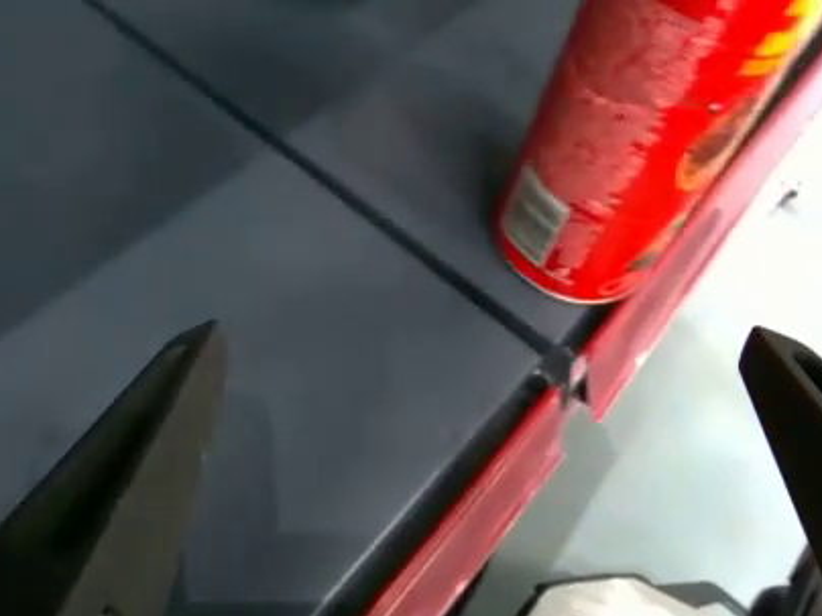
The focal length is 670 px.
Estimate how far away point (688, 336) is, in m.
1.486
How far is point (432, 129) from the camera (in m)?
0.285
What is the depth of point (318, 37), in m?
0.299
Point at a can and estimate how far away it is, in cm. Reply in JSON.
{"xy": [672, 64], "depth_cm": 17.2}
